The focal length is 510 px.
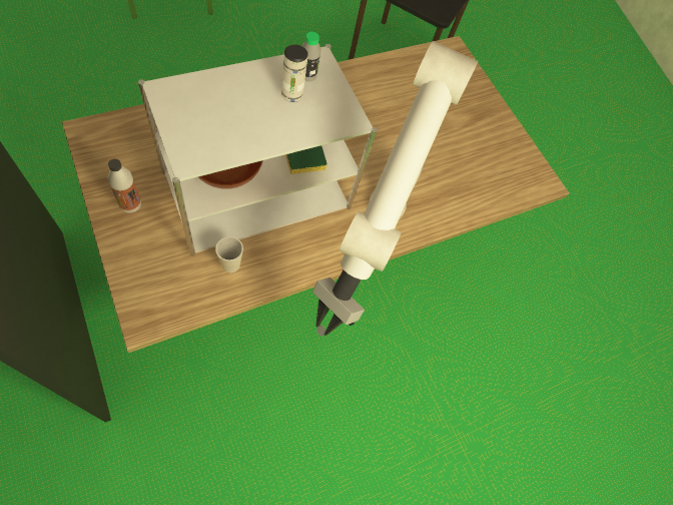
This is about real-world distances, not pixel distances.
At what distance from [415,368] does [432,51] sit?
134.9cm

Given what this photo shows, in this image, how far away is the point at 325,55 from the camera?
133.2 cm

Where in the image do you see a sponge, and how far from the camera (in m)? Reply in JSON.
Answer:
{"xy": [306, 160], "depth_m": 1.360}

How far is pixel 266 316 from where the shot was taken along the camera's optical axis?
6.620ft

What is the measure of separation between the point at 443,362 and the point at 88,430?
1.31 m

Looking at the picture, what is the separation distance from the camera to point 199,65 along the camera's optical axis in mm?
2532

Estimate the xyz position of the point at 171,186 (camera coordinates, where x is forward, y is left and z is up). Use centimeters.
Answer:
(149.8, 48.1, 19.2)

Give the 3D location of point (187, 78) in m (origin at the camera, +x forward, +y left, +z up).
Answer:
(1.230, 0.356, 0.417)

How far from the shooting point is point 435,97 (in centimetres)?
96.7

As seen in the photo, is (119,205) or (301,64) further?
(119,205)

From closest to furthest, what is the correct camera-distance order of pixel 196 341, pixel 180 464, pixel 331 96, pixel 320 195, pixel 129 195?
pixel 331 96 < pixel 129 195 < pixel 320 195 < pixel 180 464 < pixel 196 341

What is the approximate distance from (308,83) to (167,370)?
3.841ft

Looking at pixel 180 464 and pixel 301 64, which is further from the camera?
pixel 180 464

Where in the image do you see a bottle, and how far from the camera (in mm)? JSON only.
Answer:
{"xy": [312, 55], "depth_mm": 1210}

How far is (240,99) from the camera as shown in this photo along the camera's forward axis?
1.23 metres

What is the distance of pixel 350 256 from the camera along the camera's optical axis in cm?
101.2

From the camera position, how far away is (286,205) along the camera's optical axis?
1528 mm

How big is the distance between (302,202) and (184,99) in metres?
0.47

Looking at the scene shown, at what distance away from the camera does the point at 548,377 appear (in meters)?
2.08

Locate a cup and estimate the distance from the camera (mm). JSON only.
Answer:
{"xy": [229, 251], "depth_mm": 1410}
